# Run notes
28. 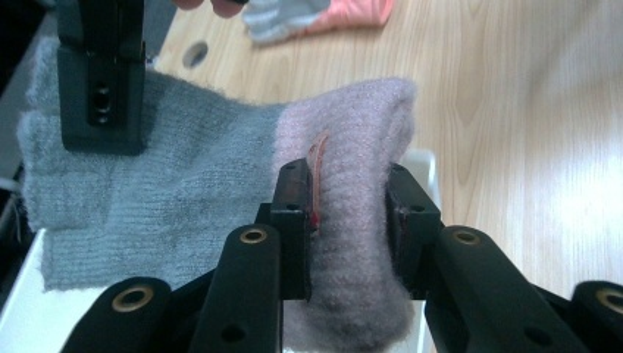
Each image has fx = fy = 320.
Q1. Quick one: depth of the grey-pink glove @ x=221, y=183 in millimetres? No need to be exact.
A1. 133

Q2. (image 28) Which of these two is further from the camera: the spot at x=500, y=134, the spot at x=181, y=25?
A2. spot at x=181, y=25

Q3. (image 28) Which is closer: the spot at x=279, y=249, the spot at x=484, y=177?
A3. spot at x=279, y=249

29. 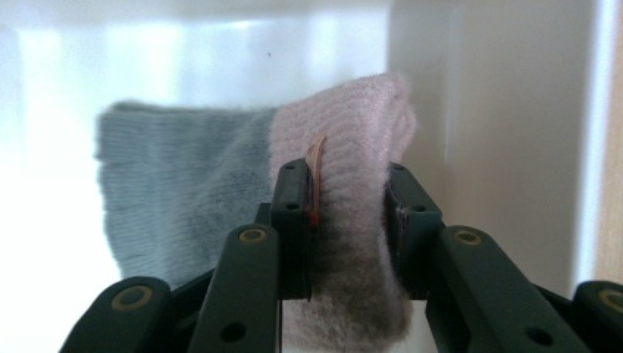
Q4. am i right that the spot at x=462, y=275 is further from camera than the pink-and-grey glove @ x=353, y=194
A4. No

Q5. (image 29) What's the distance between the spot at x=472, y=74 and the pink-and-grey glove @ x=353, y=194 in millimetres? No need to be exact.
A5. 94

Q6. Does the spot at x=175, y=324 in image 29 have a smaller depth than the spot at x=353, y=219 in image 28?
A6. Yes

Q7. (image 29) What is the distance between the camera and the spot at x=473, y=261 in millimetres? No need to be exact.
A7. 65

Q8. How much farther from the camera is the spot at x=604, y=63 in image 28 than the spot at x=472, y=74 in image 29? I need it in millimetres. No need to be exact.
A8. 127

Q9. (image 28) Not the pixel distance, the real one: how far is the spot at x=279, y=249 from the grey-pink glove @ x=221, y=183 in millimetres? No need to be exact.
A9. 73

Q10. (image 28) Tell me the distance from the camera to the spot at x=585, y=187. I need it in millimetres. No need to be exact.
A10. 245

